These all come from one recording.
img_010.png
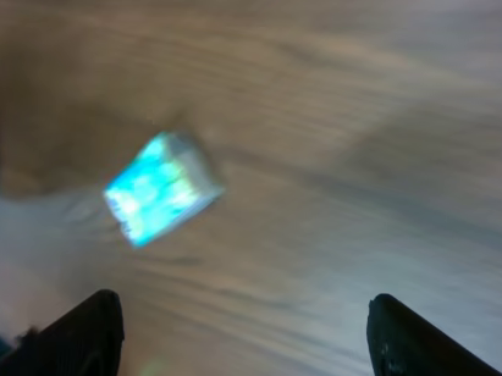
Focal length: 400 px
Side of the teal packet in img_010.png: left.
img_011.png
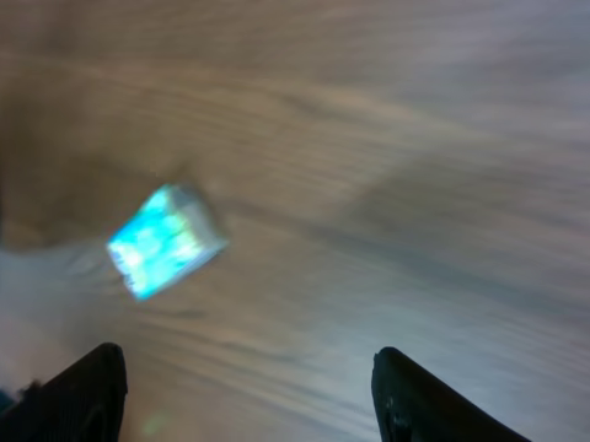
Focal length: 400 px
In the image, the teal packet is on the left.
